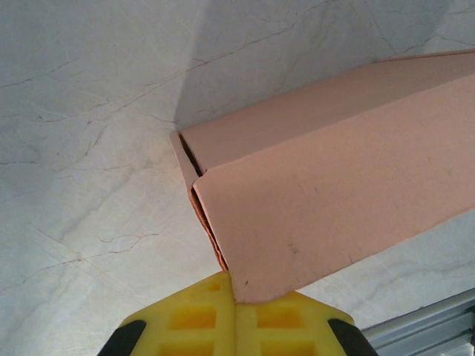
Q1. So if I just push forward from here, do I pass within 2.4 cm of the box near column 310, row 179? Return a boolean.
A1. False

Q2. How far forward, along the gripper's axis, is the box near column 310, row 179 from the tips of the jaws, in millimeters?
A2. 13 mm.

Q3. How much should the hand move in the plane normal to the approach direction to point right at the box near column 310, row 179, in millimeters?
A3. Right 23 mm and up 32 mm.

